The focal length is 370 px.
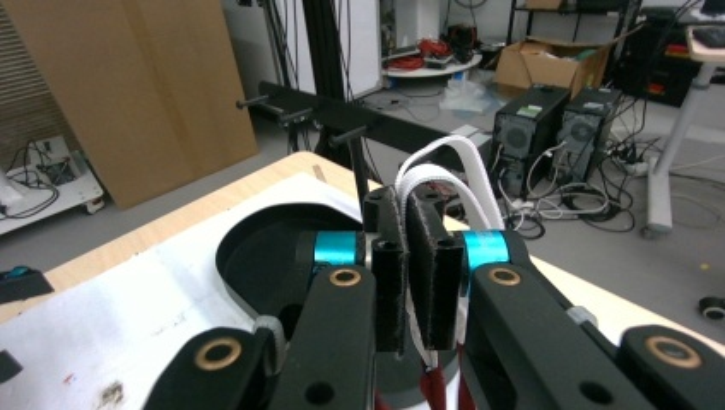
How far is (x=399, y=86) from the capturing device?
2.924 m

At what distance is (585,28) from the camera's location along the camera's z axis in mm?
2608

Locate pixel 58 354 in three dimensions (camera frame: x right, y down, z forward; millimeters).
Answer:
(-296, 147, 360)

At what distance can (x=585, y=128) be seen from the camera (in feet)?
4.791

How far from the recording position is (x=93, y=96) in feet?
4.848

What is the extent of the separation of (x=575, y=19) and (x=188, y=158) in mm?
2751

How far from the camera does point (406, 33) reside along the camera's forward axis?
2939 mm

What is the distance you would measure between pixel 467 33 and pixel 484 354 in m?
3.407

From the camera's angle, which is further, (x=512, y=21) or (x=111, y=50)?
(x=512, y=21)

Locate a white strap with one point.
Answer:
(445, 171)

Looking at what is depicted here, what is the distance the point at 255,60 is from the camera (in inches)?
86.58

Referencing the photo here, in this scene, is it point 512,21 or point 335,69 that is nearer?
point 335,69

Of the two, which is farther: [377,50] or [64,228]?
[377,50]

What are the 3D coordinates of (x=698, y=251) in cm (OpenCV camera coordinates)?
(115.5, 16.4, 126.8)

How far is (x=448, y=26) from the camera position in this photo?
3262 mm

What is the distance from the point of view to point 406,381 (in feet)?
0.983

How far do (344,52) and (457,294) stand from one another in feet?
7.764

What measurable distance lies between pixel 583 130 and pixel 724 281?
66.6 centimetres
